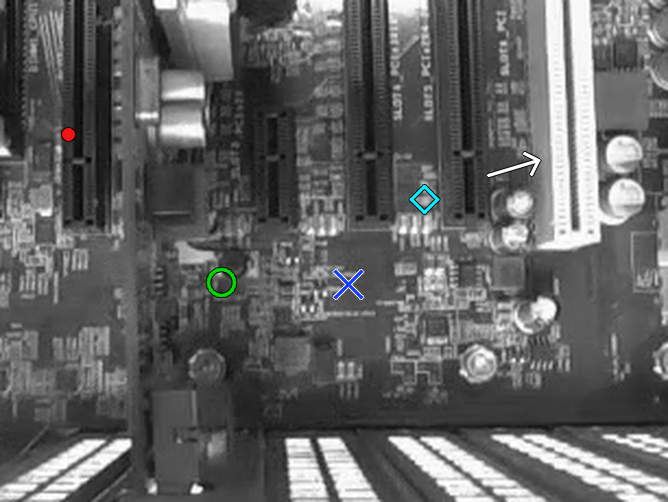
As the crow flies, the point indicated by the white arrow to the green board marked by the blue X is 4.8cm.
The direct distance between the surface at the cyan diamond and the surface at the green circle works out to 4.8cm.
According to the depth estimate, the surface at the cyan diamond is 19.1cm from the camera.
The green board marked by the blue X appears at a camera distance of 18.9cm.
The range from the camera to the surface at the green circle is 18.7cm.
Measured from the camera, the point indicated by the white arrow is 18.8cm away.
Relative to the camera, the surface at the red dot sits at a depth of 18.2cm.
